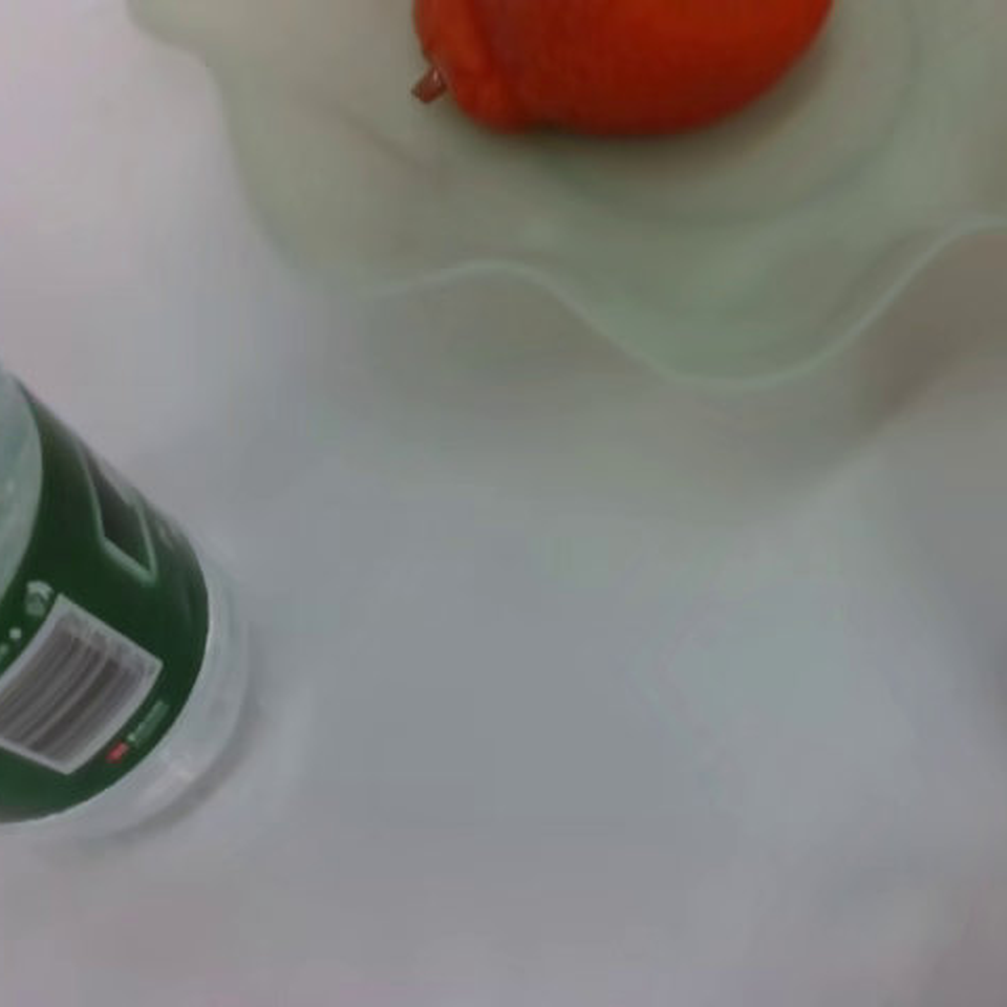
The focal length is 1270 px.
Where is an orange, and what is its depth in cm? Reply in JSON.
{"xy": [611, 51], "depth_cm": 23.5}
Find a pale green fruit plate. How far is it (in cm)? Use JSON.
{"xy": [777, 315], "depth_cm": 25.5}
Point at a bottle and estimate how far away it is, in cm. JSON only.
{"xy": [55, 651], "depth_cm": 17.0}
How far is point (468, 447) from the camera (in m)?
0.250
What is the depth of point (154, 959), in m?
0.216
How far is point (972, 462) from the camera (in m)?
0.238
